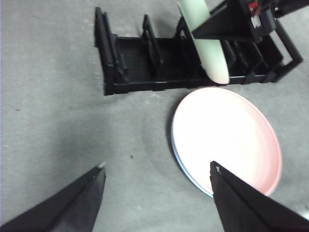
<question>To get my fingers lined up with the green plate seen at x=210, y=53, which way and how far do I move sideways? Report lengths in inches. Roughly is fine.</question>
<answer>3 inches to the right</answer>
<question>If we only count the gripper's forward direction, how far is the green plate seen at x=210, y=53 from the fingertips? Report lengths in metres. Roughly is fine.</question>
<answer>0.22 metres</answer>
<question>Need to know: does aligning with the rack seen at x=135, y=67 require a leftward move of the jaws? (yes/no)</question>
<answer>Yes</answer>
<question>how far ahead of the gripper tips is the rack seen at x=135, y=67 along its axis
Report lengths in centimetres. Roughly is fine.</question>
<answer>31 centimetres</answer>
